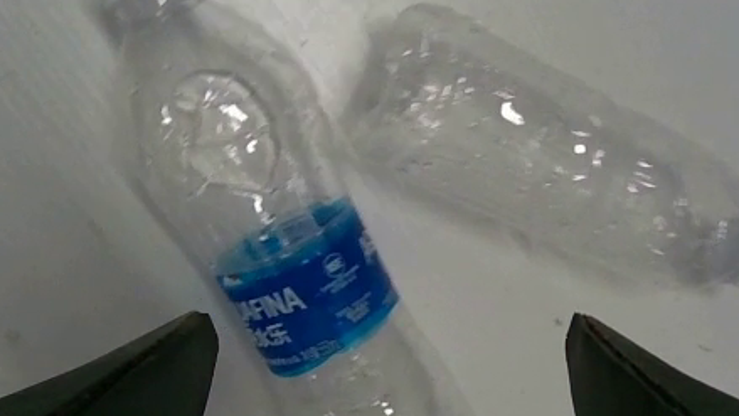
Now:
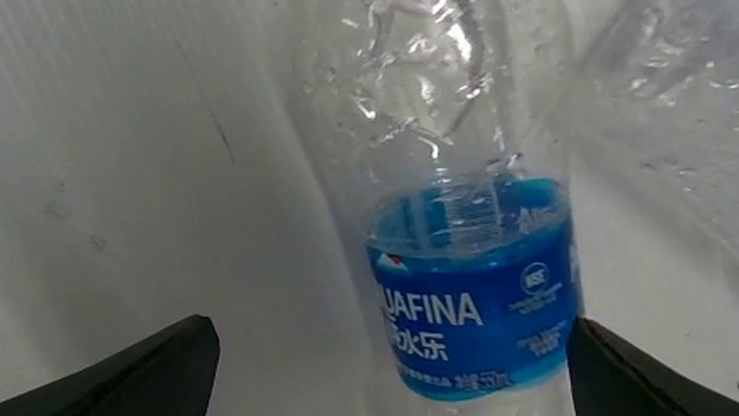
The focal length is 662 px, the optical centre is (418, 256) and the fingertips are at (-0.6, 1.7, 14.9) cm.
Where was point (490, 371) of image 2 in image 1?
[323, 340]
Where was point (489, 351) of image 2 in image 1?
[317, 326]
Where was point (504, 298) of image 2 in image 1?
[315, 285]
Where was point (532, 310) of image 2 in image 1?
[340, 288]
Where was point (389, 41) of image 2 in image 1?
[202, 129]
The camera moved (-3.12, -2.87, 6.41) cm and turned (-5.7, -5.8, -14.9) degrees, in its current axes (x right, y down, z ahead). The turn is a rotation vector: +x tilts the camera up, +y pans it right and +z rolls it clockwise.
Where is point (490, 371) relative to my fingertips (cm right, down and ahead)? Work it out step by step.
In image 1: (323, 340)
Lens distortion: small
With the camera's turn undone = (323, 340) rotated by (5.7, 5.8, 14.9) degrees = (381, 256)
Shift in y = 256 - 371 = -115 px
Pixels from centre = 256 - 256 = 0 px
Depth = (focal length * move down - pixels from centre * move ahead) / shift = (662 * (-2.87) - 0 * 6.41) / (-115) = (-1899.94 - 0) / (-115) = -1899.94 / (-115) = 16.5 cm
Right of the camera = (x - centre x) * depth / focal length = (490 - 418) * 16.5 / 662 = 1.8 cm
Down from the camera = (y - centre y) * depth / focal length = (371 - 256) * 16.5 / 662 = 2.9 cm
From the fingertips = (right, down, depth) - fingertips = (1.8, 2.9, 16.5) - (-0.6, 1.7, 14.9) = (2.4, 1.2, 1.6) cm
Would the fingertips close on that exact spot? no
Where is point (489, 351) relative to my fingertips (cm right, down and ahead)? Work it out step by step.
In image 1: (317, 326)
Lens distortion: small
With the camera's turn undone = (317, 326) rotated by (5.7, 5.8, 14.9) degrees = (378, 241)
Shift in x = 378 - 489 = -111 px
Pixels from centre = 378 - 418 = -40 px
Depth = (focal length * move right - pixels from centre * move ahead) / shift = (662 * (-3.12) - (-40) * 6.41) / (-111) = (-2065.44 - (-256.4)) / (-111) = -1809.04 / (-111) = 16.3 cm
Right of the camera = (x - centre x) * depth / focal length = (489 - 418) * 16.3 / 662 = 1.7 cm
Down from the camera = (y - centre y) * depth / focal length = (351 - 256) * 16.3 / 662 = 2.3 cm
From the fingertips = (right, down, depth) - fingertips = (1.7, 2.3, 16.3) - (-0.6, 1.7, 14.9) = (2.3, 0.6, 1.4) cm
Would the fingertips close on that exact spot? maybe
